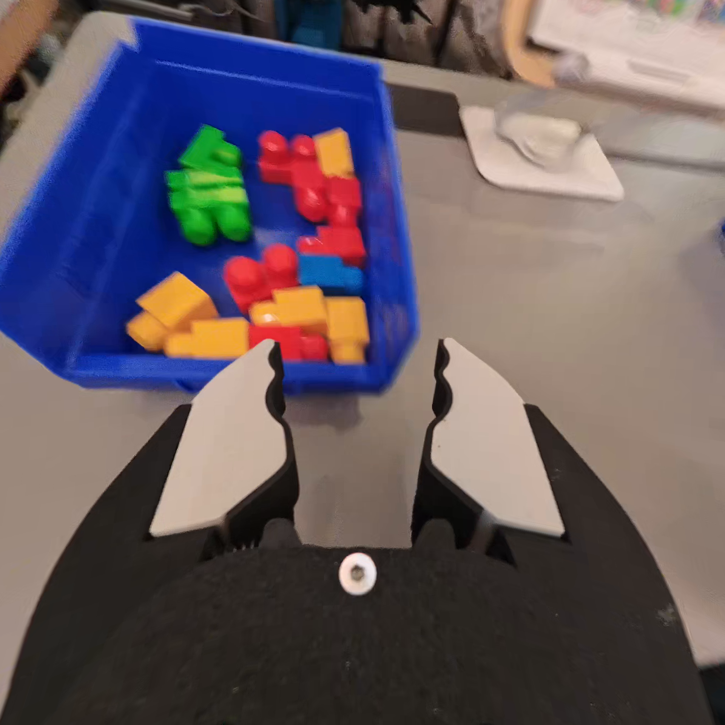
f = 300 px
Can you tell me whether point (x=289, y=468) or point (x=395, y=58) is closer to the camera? point (x=289, y=468)
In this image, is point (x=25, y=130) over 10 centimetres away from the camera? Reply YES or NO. YES
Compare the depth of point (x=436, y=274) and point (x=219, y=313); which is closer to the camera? point (x=219, y=313)
